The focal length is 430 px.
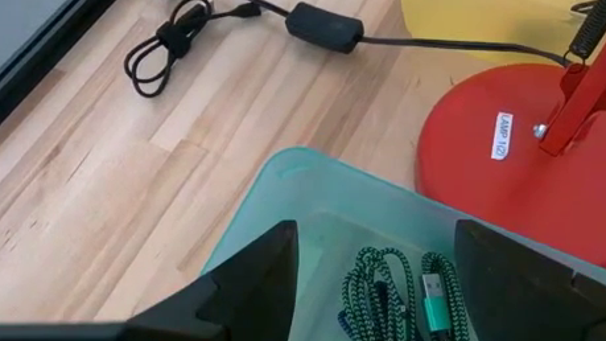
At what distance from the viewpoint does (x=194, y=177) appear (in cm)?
31.5

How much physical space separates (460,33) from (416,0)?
41mm

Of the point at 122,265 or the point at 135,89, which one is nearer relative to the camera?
the point at 122,265

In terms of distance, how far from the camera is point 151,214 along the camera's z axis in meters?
0.31

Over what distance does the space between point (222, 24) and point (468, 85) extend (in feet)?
0.71

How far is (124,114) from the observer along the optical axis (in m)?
0.35

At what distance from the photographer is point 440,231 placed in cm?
22.7

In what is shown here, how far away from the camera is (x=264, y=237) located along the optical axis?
0.313ft

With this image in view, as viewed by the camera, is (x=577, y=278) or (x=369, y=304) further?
(x=369, y=304)

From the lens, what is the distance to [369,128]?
0.31 metres

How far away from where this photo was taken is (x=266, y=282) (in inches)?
2.96

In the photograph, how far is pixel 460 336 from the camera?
211 millimetres

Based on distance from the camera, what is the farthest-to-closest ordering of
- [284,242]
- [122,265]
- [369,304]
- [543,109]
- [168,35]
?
[168,35]
[122,265]
[543,109]
[369,304]
[284,242]

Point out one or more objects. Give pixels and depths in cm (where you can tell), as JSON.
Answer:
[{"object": "teal tray", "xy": [299, 171], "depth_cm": 24.4}, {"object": "green braided cable", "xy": [386, 309]}]

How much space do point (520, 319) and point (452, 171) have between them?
19.2cm

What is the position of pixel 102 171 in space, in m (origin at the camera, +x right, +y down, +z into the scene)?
(-0.148, 0.000, 0.332)

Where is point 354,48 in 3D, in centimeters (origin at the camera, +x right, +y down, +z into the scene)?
(4.2, -9.9, 34.2)

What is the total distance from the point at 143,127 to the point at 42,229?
0.326 ft
